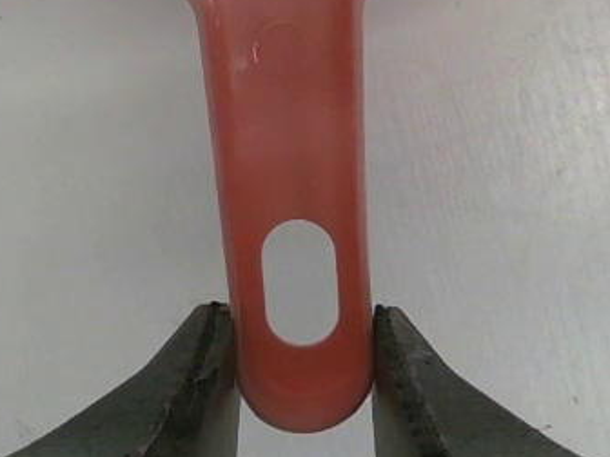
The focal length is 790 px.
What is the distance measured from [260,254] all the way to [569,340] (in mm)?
157

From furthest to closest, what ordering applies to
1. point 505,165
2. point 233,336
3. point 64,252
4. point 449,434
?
point 64,252 > point 505,165 > point 233,336 > point 449,434

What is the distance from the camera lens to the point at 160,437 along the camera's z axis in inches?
3.31

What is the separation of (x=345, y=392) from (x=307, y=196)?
1.36 inches

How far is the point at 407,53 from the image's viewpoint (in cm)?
24.9

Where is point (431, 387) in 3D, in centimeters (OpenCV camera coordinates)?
(1.6, 2.0, 10.0)

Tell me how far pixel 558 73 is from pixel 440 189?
0.166 ft

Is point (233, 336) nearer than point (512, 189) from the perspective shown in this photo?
Yes

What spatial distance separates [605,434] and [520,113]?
0.353 ft

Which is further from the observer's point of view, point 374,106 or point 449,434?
point 374,106

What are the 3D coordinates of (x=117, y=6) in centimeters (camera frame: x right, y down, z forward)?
(-6.4, -7.5, 26.8)

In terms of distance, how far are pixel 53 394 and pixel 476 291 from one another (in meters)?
0.162

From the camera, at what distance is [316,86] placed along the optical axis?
0.405ft

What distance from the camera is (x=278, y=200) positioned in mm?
127

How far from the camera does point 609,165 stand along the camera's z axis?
0.790 feet

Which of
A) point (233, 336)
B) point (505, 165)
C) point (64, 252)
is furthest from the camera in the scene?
point (64, 252)

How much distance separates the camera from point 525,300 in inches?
9.96

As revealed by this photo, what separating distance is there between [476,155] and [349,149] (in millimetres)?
133

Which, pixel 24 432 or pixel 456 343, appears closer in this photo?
pixel 456 343

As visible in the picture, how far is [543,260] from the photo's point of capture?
0.250 metres

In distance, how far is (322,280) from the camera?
130 millimetres

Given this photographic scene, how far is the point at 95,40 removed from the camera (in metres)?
0.272

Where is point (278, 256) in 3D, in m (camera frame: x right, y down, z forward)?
(-0.004, 0.005, 0.131)
